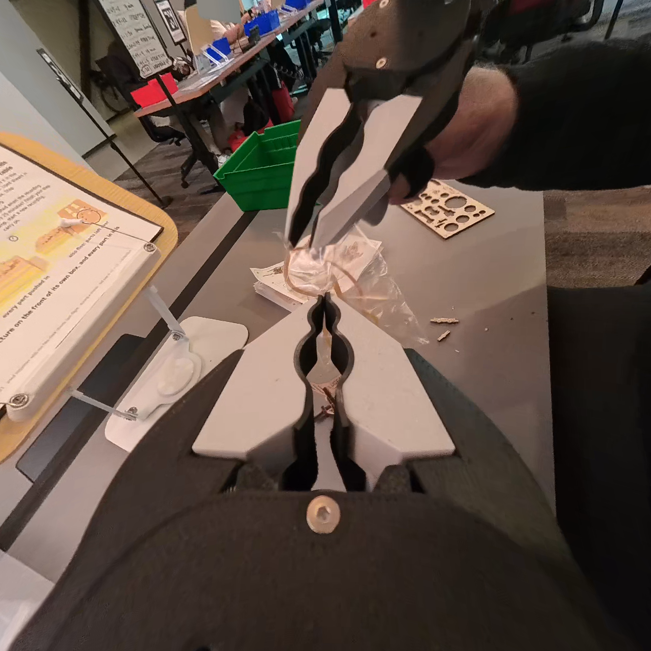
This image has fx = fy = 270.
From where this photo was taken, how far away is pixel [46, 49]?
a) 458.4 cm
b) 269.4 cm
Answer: a) 458.4 cm
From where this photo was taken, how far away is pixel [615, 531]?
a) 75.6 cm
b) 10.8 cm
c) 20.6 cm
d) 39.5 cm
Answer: c) 20.6 cm
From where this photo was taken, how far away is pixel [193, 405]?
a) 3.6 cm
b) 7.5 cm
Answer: b) 7.5 cm
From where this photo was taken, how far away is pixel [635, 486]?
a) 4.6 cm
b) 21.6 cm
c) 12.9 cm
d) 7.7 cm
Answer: b) 21.6 cm
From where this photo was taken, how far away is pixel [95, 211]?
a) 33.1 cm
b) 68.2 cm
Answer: a) 33.1 cm
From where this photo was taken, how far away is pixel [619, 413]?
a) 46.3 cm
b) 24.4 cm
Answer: b) 24.4 cm
